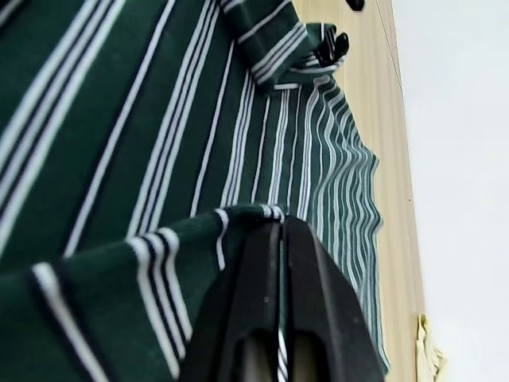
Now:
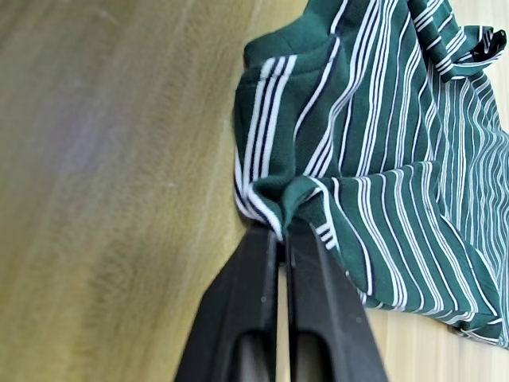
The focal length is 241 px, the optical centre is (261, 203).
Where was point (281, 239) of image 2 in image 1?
moved
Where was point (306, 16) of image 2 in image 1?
out of view
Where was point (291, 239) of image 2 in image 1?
on the gripper
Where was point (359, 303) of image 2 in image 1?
on the gripper
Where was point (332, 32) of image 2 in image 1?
out of view
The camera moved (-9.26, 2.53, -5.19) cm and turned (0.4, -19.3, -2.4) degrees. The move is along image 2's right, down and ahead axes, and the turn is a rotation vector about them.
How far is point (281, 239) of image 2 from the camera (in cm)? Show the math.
Same point in image 1: it moved, so can't triangulate
Depth ≈ 8.4 cm
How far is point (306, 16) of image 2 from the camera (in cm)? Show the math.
Same point in image 1: out of view, so can't triangulate
Depth ≈ 12.0 cm
